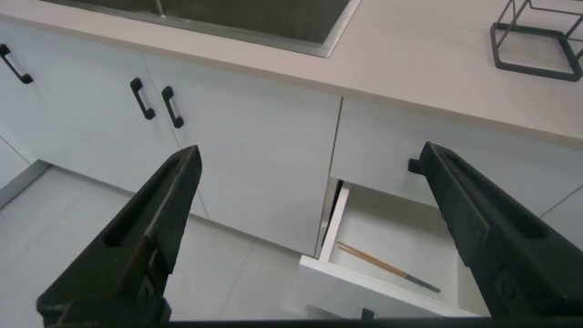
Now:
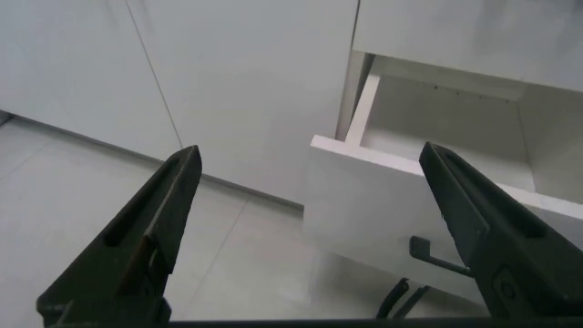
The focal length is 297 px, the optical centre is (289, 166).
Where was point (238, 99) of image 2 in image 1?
[250, 190]
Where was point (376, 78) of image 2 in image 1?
[346, 191]
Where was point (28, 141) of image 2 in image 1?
[68, 188]
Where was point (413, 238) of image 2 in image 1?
[363, 309]
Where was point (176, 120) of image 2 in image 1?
[200, 193]
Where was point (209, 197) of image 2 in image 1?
[223, 239]
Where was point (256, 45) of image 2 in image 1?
[265, 167]
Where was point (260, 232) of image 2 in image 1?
[265, 270]
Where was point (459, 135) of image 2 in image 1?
[410, 210]
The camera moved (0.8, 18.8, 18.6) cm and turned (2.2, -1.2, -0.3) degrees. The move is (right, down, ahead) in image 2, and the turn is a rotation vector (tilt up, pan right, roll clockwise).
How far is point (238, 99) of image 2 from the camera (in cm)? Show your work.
In image 1: (250, 190)
Lens distortion: small
Corrected for the turn = (250, 190) rotated by (-2.2, 1.2, 0.3) degrees = (256, 201)
Parallax in y = 201 - 99 = 102 px
Pixels from centre = 201 - 166 = 35 px
Depth = (focal length · move down - pixels from centre · move ahead) / parallax = (297 · 18.8 - 35 · 18.6) / 102 = (5583.6 - 651) / 102 = 4932.6 / 102 = 48.4 cm
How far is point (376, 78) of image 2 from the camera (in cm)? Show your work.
In image 1: (346, 191)
Lens distortion: small
Corrected for the turn = (346, 191) rotated by (-2.2, 1.2, 0.3) degrees = (353, 203)
Parallax in y = 203 - 78 = 125 px
Pixels from centre = 203 - 166 = 37 px
Depth = (focal length · move down - pixels from centre · move ahead) / parallax = (297 · 18.8 - 37 · 18.6) / 125 = (5583.6 - 688.2) / 125 = 4895.4 / 125 = 39.2 cm
